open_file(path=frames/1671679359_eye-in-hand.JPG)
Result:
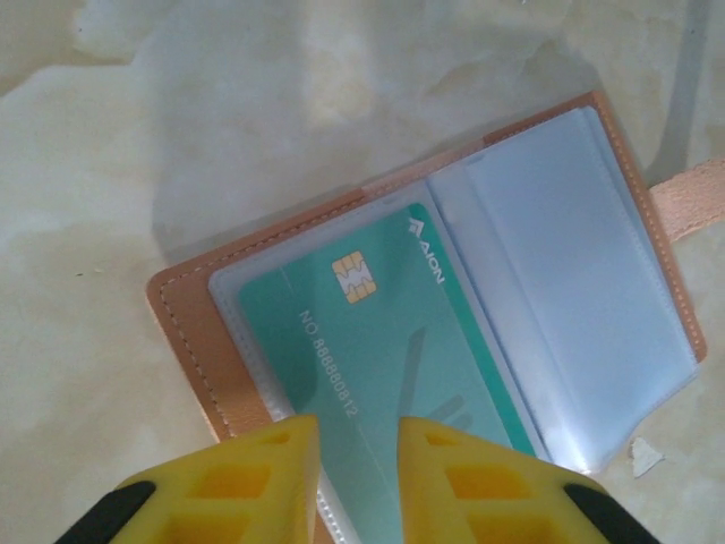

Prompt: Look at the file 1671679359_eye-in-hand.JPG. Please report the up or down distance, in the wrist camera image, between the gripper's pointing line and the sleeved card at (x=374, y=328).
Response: Looks like 1.3 cm up.

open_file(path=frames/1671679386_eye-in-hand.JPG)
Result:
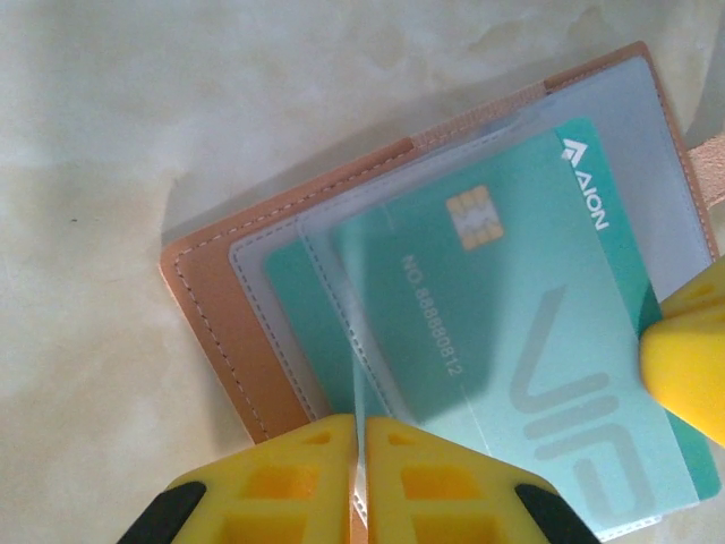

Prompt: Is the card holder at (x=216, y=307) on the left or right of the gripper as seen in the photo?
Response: It's left for the card holder at (x=216, y=307).

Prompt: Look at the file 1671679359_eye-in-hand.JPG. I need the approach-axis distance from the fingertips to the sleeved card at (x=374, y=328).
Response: 2.3 cm from the fingertips.

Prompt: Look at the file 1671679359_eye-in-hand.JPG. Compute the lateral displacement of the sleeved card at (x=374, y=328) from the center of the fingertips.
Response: Roughly 0.4 cm right.

